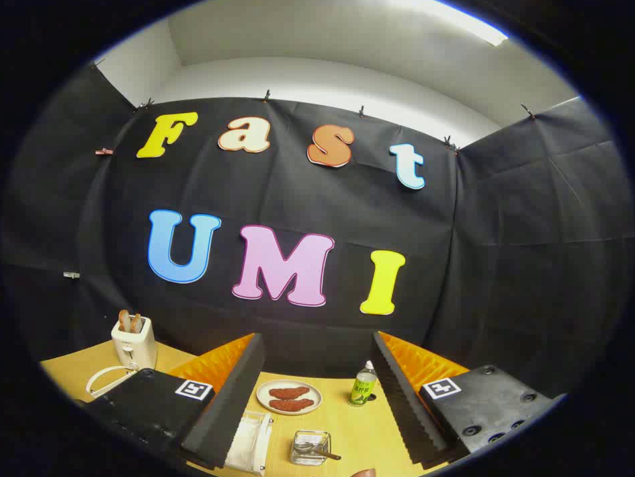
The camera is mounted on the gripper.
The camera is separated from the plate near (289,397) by 49cm.
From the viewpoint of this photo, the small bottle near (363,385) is 47cm away.
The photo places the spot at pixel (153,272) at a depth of 70cm.
